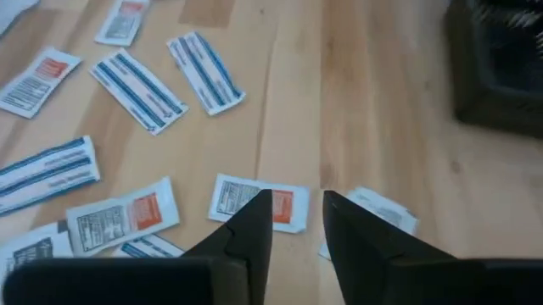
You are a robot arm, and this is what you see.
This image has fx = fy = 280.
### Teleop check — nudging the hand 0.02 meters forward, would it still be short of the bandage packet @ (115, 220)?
yes

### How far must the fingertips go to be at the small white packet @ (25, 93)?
0.228 meters

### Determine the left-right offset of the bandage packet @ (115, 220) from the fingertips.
left by 0.107 meters

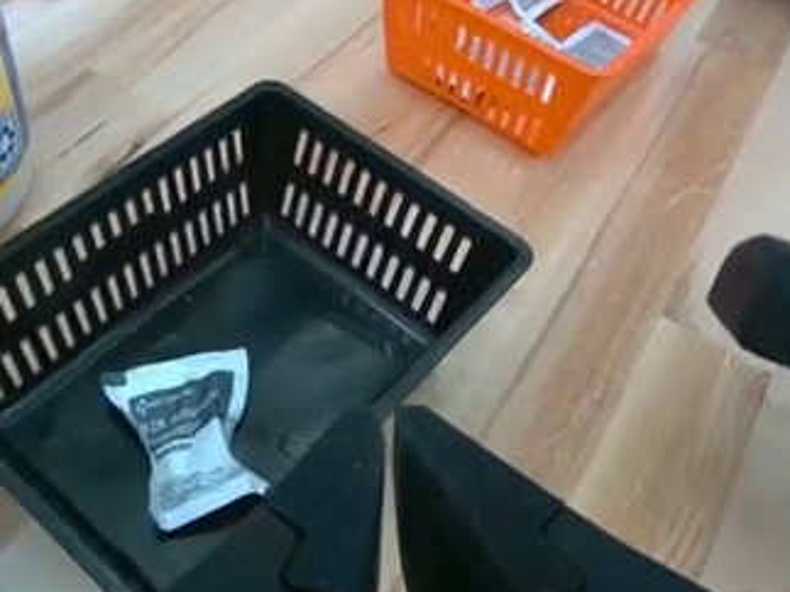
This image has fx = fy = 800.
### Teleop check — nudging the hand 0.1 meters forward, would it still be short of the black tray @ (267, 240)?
yes

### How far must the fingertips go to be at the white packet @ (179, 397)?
0.159 meters

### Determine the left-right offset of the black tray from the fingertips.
left by 0.030 meters

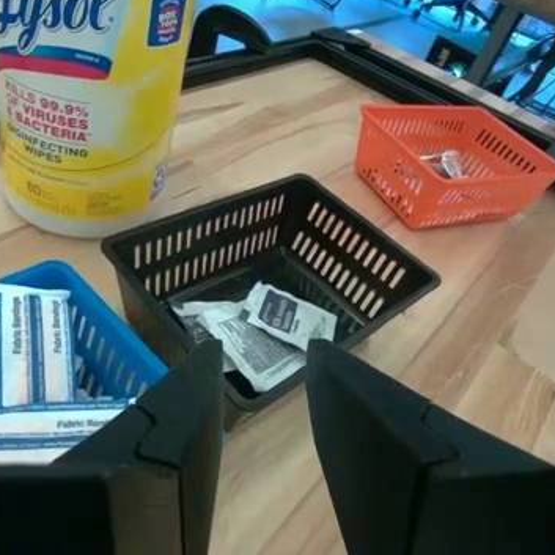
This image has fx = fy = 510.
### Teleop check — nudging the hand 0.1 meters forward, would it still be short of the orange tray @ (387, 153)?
yes

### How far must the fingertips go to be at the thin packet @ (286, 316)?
0.204 meters

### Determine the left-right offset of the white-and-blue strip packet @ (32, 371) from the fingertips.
left by 0.089 meters

